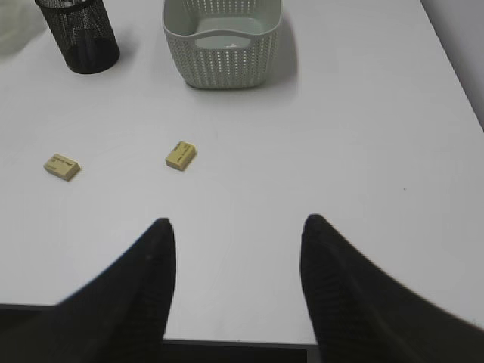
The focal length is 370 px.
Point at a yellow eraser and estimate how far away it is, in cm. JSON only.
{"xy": [184, 153], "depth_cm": 41.8}
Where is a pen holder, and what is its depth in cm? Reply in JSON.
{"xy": [79, 24], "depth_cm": 47.5}
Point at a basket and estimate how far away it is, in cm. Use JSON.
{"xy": [207, 48], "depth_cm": 43.5}
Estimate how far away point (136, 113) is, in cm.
47.6
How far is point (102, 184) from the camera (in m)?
0.408
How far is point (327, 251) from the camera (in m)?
0.094
